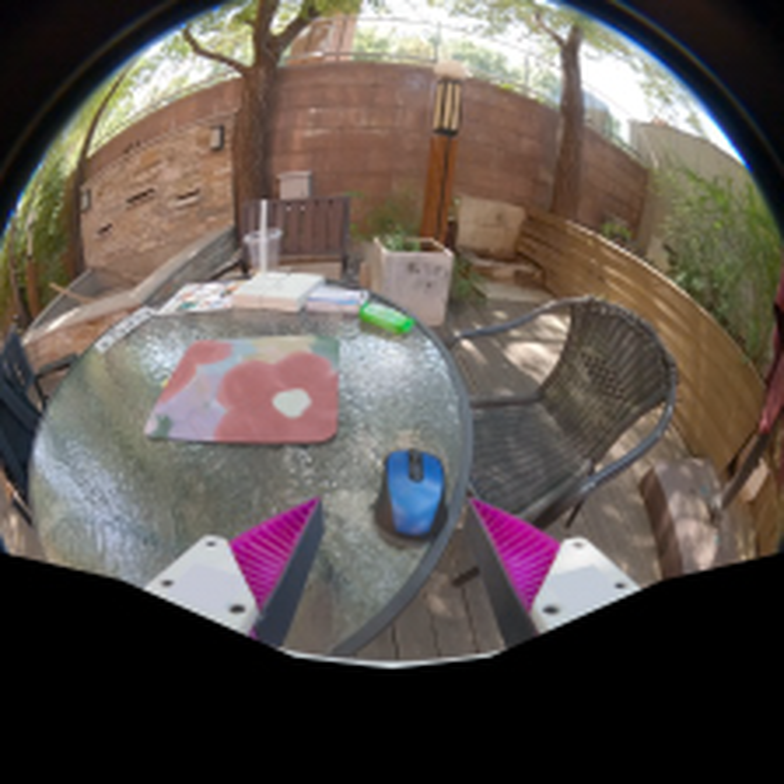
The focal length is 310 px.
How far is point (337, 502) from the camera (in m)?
0.263
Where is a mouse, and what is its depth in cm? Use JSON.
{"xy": [411, 505], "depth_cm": 23.4}
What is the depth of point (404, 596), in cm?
20.1
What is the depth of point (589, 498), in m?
1.078
